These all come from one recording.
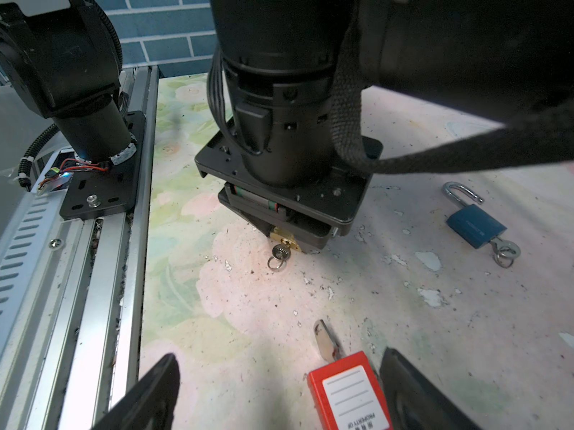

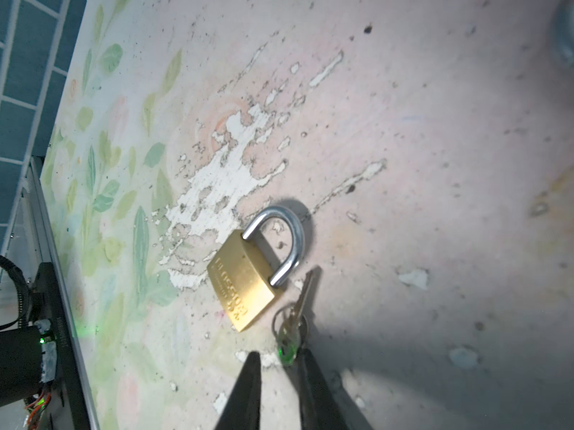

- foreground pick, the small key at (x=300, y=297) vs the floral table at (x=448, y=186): the floral table
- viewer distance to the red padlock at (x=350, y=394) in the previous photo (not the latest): 5.5 inches
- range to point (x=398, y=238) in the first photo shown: 9.4 inches
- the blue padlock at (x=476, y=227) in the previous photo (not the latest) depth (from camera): 9.1 inches
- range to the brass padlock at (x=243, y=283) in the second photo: 4.1 inches
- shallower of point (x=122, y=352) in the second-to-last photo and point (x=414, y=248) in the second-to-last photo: point (x=122, y=352) in the second-to-last photo
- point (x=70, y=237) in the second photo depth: 10.2 inches
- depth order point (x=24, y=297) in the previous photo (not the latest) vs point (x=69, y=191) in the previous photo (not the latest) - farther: point (x=69, y=191) in the previous photo (not the latest)
